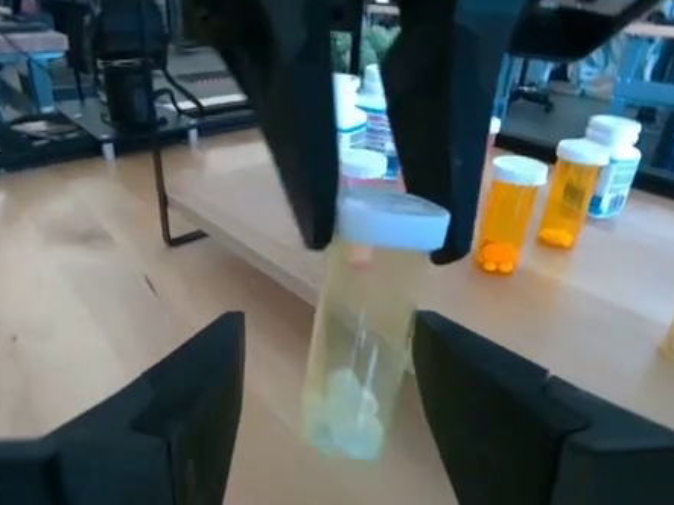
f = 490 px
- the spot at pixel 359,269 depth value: 10.8cm
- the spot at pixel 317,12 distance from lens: 10.2cm
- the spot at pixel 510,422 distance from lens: 7.2cm
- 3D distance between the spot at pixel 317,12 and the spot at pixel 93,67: 54.1cm
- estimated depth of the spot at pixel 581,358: 22.5cm
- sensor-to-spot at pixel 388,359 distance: 11.6cm
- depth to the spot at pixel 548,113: 464.3cm
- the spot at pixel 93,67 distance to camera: 53.6cm
